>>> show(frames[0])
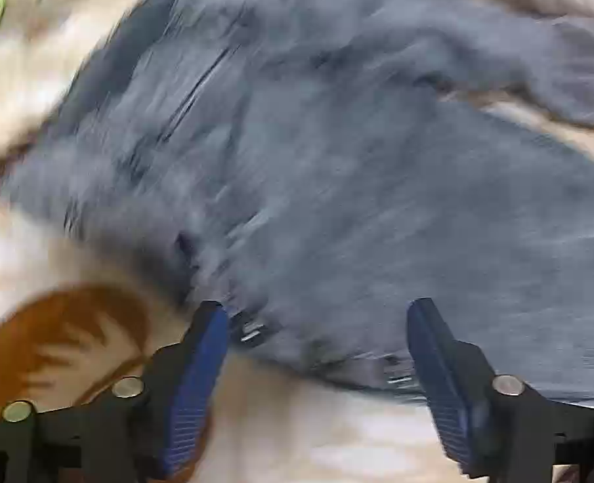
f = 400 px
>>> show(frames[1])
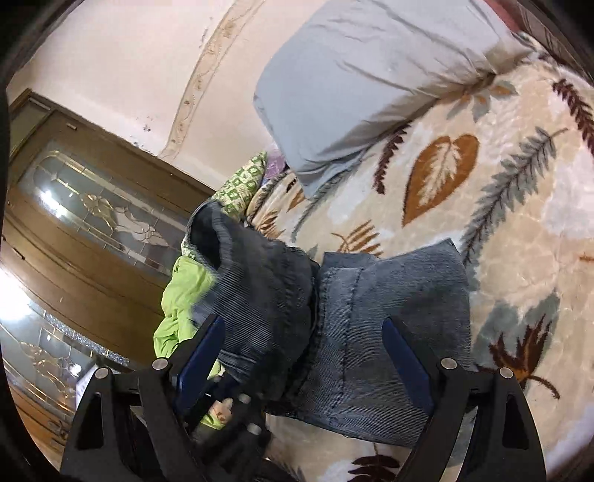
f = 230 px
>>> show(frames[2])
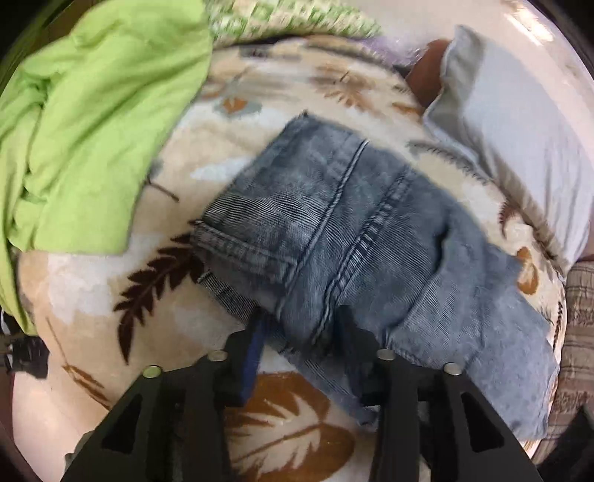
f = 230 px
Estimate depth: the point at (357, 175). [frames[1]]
It's roughly 41.4cm from the lens.

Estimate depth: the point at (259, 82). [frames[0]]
Looks like 24.6cm.

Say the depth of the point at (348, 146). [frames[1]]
I'd estimate 41.5cm.

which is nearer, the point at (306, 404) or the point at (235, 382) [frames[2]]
It's the point at (235, 382).

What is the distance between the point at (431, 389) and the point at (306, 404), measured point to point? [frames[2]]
About 7.3cm.

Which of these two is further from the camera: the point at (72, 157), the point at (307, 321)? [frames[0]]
Farther: the point at (72, 157)

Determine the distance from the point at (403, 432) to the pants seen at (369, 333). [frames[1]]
It comes to 9.8cm.

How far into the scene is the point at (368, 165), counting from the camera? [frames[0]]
That's 24.9cm.

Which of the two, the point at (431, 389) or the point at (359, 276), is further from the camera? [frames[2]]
That would be the point at (359, 276).

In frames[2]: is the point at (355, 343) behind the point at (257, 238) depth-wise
No

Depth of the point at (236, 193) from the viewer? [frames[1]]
The depth is 74.6cm.

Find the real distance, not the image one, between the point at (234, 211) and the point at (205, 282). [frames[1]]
Roughly 25.5cm in a straight line.

